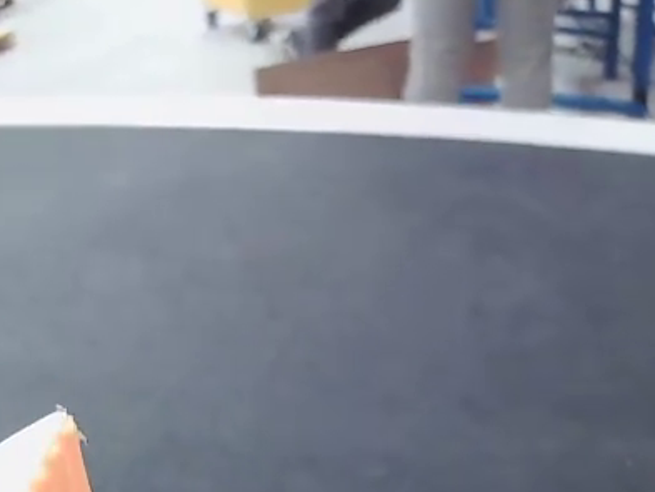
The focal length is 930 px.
1. Between the spot at pixel [224, 135] and the spot at pixel [39, 399], which is at greater depth? Reply in plain English.
Of the two, the spot at pixel [224, 135] and the spot at pixel [39, 399], the farther is the spot at pixel [224, 135].
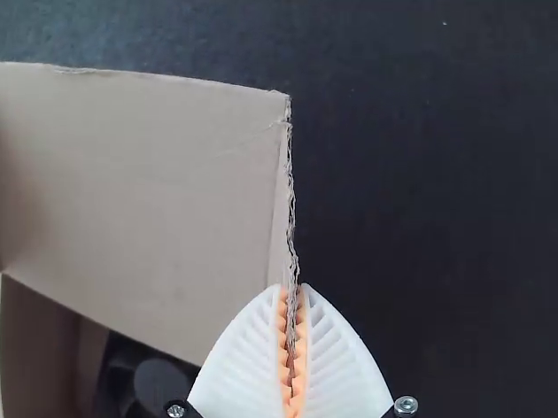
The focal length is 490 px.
2. Between the fan at [143, 386] and the thin cardboard lid at [148, 192], which is at greater depth? Reply in plain English.
Of the two, the fan at [143, 386] and the thin cardboard lid at [148, 192], the farther is the fan.
